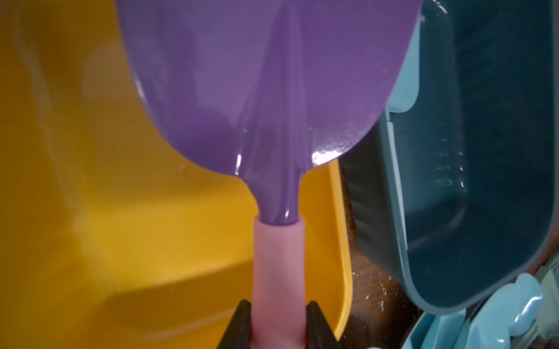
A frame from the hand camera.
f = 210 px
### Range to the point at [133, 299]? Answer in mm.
143

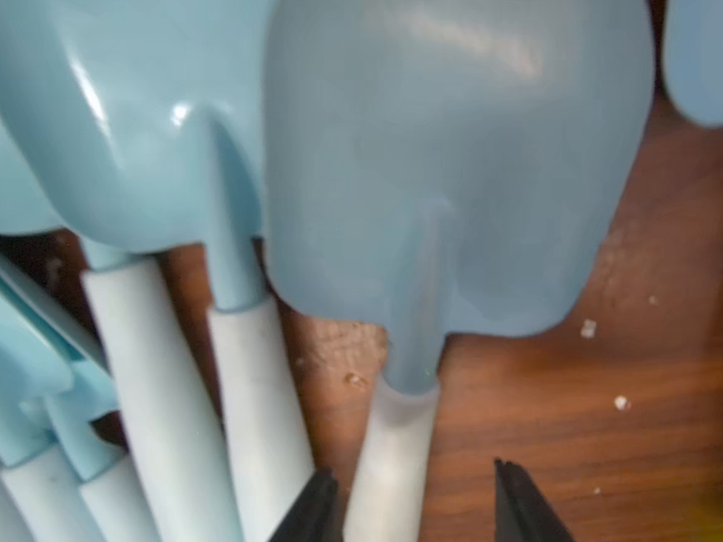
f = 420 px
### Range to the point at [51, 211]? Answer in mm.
116

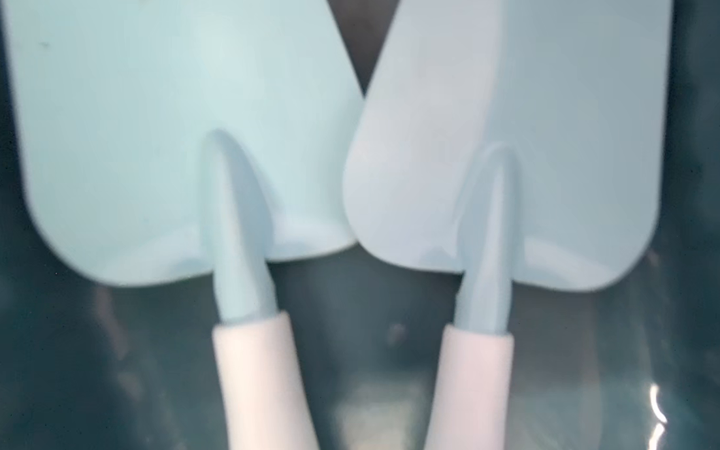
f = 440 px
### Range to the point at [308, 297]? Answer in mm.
117

